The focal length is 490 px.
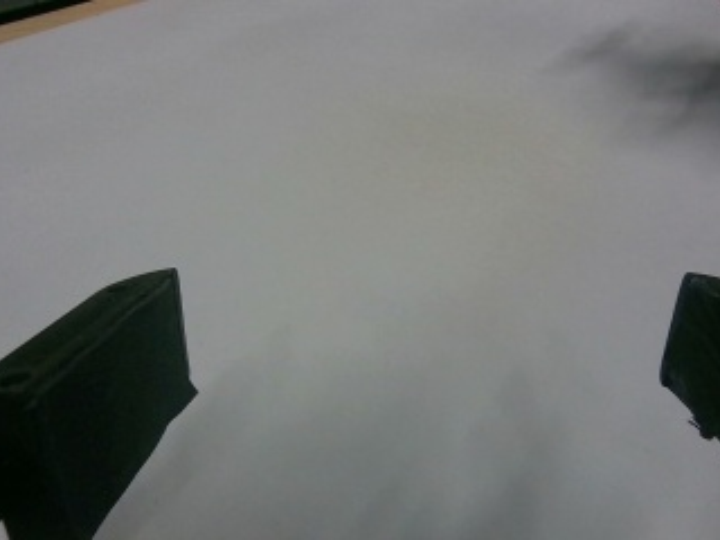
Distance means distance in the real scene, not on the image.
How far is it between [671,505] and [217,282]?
0.181 metres

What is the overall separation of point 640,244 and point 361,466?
16.6 centimetres

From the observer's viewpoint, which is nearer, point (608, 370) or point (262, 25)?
point (608, 370)

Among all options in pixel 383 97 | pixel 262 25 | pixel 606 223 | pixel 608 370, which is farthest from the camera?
pixel 262 25

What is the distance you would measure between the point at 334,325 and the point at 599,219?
0.143 meters

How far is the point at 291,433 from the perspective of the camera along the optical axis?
0.162 m

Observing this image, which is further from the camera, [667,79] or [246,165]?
[667,79]

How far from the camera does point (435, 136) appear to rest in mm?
286

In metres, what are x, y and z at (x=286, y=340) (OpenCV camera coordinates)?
(-0.028, 0.027, 0.187)

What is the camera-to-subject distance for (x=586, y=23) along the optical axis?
1.335ft

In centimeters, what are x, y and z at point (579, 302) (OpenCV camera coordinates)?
(9.2, 1.4, 20.0)

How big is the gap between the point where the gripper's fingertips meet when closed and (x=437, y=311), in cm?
8.6

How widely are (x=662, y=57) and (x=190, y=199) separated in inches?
14.13

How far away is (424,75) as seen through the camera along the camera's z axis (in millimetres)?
340

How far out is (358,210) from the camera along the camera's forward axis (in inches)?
9.45

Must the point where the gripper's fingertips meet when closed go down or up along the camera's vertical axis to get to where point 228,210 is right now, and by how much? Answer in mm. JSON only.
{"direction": "up", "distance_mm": 36}

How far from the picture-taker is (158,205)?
240mm

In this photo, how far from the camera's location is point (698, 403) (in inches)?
3.06

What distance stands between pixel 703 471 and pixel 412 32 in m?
0.357

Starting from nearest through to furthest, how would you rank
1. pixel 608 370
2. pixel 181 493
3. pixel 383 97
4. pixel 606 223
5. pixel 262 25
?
1. pixel 181 493
2. pixel 608 370
3. pixel 606 223
4. pixel 383 97
5. pixel 262 25

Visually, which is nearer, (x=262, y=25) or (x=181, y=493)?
(x=181, y=493)

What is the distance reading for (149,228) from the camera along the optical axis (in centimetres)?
22.9

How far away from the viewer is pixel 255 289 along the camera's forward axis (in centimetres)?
20.5

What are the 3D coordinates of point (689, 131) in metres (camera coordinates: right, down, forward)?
(0.203, -0.085, 0.291)

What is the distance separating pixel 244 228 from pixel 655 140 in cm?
24.5

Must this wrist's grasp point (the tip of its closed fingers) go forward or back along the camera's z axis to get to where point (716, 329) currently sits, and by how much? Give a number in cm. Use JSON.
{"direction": "back", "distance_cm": 3.9}

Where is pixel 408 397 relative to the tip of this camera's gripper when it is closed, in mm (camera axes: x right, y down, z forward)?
(3, 37, 58)
